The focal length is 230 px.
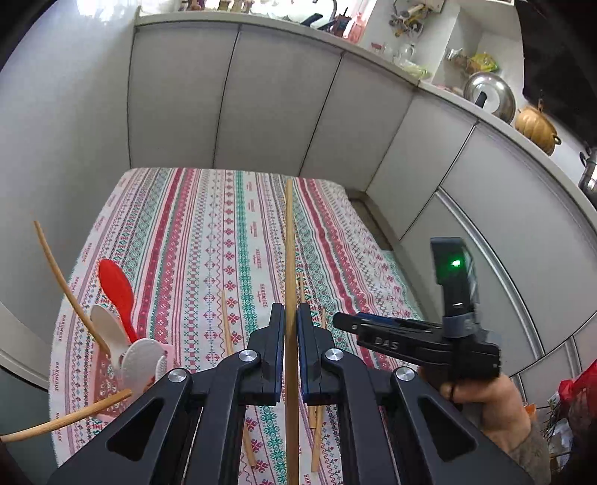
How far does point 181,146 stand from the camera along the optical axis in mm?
815

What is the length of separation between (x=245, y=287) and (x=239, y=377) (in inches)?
11.09

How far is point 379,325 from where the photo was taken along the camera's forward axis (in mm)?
173

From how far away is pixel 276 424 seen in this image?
0.716 feet

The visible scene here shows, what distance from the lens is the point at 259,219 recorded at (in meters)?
0.453

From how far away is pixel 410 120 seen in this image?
0.841m

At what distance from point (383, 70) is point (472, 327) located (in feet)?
3.419

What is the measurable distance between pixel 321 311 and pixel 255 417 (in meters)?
0.187

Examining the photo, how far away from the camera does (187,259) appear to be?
0.341 metres

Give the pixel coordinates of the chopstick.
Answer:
(290, 261)

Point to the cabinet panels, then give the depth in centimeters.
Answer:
(261, 105), 76.4 centimeters

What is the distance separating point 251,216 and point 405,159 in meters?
0.846

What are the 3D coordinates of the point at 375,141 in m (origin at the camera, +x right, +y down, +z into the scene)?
(0.411, -0.542, 0.974)

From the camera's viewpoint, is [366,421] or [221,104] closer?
[366,421]

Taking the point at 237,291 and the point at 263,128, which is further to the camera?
the point at 263,128

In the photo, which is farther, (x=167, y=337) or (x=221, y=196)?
(x=221, y=196)

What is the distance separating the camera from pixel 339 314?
0.794 ft

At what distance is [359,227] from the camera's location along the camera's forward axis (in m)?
0.529

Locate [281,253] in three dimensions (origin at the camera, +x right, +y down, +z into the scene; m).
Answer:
(-0.018, 0.002, 0.408)

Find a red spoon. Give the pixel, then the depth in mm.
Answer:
(118, 287), 120 mm
